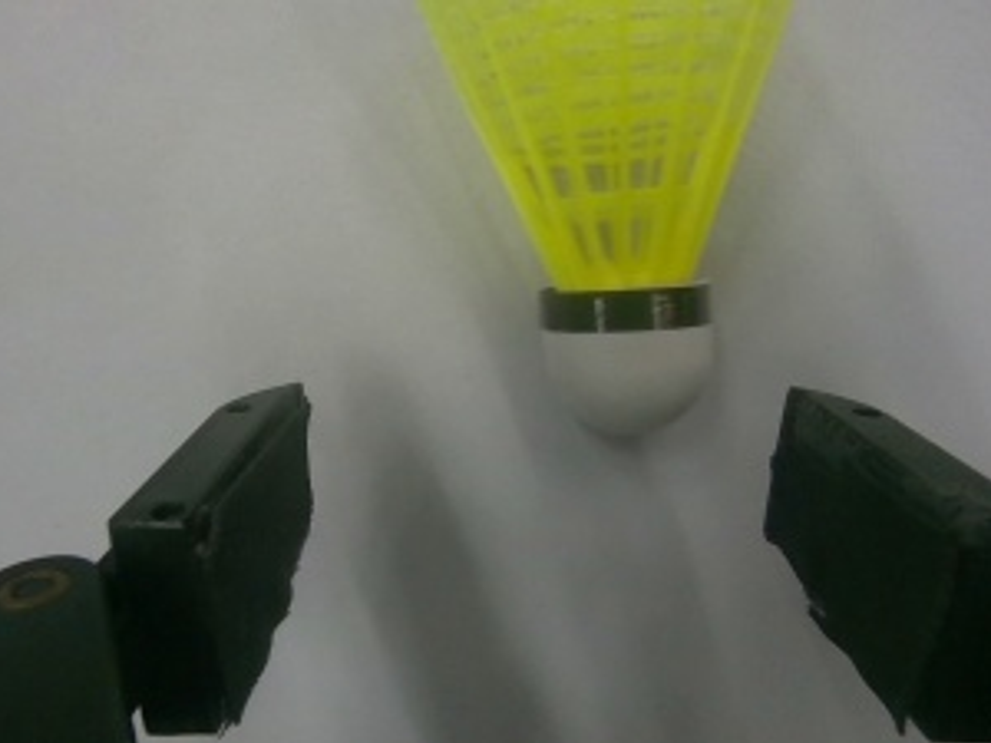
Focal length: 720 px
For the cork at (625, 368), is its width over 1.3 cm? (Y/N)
Y.

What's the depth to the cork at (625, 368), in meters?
Depth: 0.107 m.

